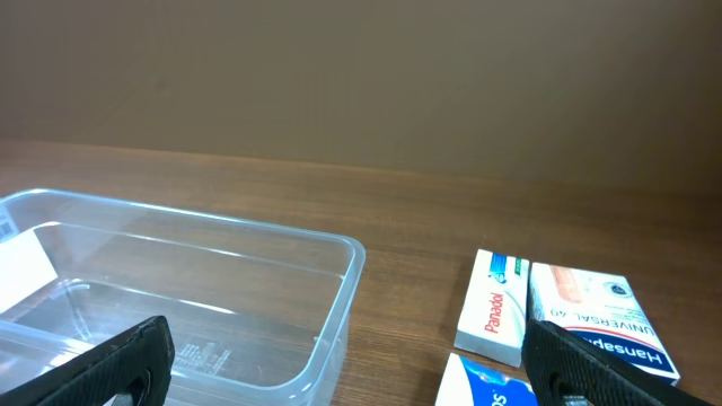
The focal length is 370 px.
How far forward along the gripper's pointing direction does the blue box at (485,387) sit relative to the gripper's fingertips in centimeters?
9.6 cm along the approach axis.
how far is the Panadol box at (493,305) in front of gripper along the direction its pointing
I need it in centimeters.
17.5 cm.
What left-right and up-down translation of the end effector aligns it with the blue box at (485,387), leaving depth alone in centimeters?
The offset is 8.4 cm to the right and 13.9 cm down.
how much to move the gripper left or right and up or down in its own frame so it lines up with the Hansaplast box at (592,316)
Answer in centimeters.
To line the gripper up with the Hansaplast box at (592,316) in its own frame, it should move 18.4 cm to the right and 12.9 cm down.
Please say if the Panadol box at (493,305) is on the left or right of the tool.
The Panadol box at (493,305)? right.
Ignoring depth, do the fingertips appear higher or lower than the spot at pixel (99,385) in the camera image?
In the camera image, the fingertips appear higher than the spot at pixel (99,385).
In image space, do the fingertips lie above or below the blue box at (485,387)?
The fingertips appear above the blue box at (485,387) in the photo.
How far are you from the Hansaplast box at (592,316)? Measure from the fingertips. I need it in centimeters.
The gap is 27.1 cm.
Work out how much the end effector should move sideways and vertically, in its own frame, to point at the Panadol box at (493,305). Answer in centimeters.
Aligning the claw with the Panadol box at (493,305) in the end effector's frame takes 11.4 cm to the right and 13.7 cm down.
